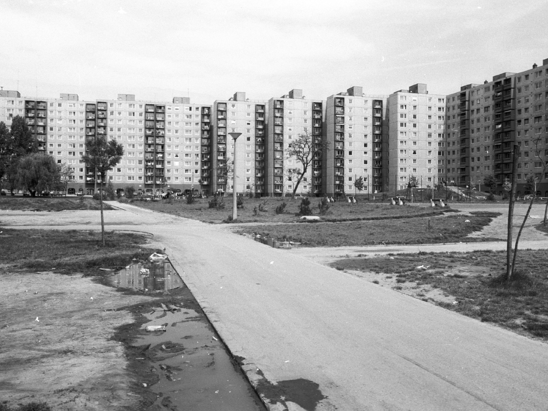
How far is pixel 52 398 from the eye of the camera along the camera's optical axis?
14.4ft

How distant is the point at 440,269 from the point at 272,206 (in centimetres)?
3664

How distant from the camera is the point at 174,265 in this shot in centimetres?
1274

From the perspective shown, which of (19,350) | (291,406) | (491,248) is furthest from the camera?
(491,248)

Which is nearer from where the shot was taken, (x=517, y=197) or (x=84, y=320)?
(x=84, y=320)

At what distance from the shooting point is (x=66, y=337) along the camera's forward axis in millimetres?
6384

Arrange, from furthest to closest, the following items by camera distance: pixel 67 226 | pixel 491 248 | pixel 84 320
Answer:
1. pixel 67 226
2. pixel 491 248
3. pixel 84 320

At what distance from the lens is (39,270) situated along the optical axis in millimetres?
11703

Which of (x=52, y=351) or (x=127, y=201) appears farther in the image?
(x=127, y=201)

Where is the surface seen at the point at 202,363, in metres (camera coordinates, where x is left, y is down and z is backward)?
(0.85, 1.88, -5.57)

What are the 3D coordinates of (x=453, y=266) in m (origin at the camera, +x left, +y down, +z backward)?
(-4.84, 1.64, -12.70)

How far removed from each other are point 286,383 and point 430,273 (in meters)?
7.57

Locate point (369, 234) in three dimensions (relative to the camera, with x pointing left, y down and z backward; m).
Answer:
(-4.37, 1.33, -21.54)

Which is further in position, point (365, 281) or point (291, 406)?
point (365, 281)

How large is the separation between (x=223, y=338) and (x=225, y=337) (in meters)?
0.04

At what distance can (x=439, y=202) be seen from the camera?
1954 inches

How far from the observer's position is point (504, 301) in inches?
338

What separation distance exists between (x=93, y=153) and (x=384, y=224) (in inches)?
610

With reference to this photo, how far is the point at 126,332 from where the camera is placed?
673 centimetres

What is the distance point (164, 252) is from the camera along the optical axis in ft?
50.2

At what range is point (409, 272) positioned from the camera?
1164 centimetres

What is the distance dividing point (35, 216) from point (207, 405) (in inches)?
1375

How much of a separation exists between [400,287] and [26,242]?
44.5 ft
